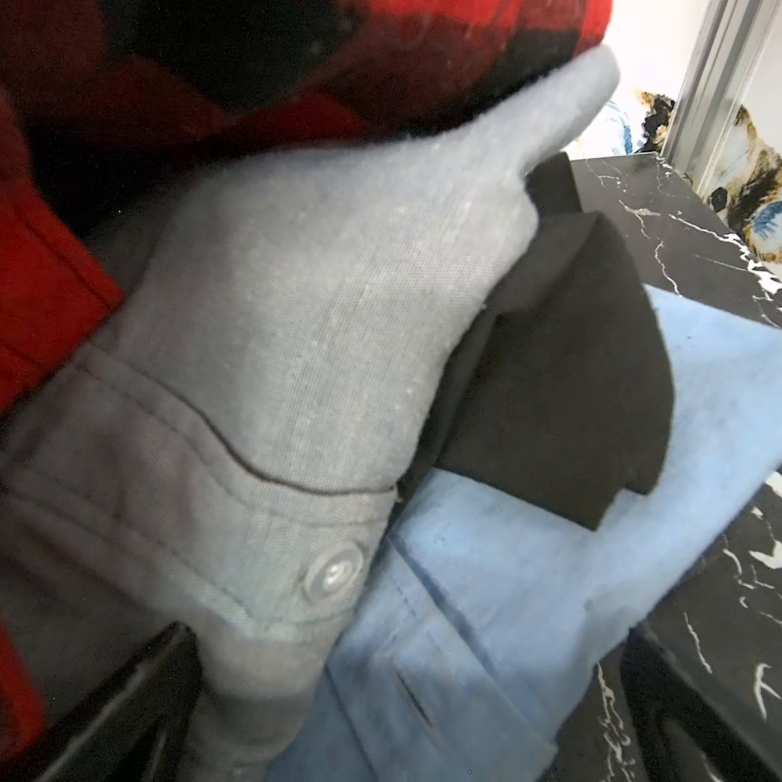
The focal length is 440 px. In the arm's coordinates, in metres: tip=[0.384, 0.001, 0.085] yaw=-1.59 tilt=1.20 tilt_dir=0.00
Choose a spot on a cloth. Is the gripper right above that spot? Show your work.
Cloth: pixel (319, 278)
Where the gripper would land: (427, 709)
Offset right in the image ≈ -0.014 m
Offset up in the image ≈ 0.041 m
Image right, in the arm's axes = (cos(yaw), sin(yaw)) = (cos(-1.59), sin(-1.59)) = (-0.019, -1.000)
Image up, in the arm's axes = (-sin(yaw), cos(yaw)) = (1.000, -0.019)
Move = offset right * image right + offset up * image up = -0.014 * (-0.019, -1.000) + 0.041 * (1.000, -0.019) = (0.041, 0.013) m
Target = tip + move = (0.384, 0.001) + (0.041, 0.013) = (0.425, 0.014) m
Distance to move = sqrt(0.041^2 + 0.013^2) = 0.043 m
Lined up (within 0.02 m)? 0.043 >= 0.02, so no
